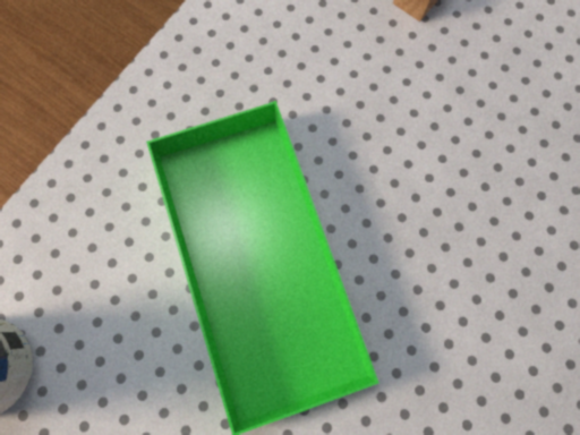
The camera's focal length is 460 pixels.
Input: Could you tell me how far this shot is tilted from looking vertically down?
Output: 12 deg
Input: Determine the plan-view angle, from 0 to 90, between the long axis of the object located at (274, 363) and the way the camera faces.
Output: 21 deg
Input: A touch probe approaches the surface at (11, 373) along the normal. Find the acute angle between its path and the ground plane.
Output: 0 deg
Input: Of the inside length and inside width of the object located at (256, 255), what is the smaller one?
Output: 9 centimetres
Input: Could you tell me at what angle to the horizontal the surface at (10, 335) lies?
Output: 90 deg
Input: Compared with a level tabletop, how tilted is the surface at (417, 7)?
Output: 90 deg
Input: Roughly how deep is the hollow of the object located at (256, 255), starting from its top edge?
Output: 3 centimetres
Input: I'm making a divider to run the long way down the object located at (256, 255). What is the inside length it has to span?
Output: 20 centimetres
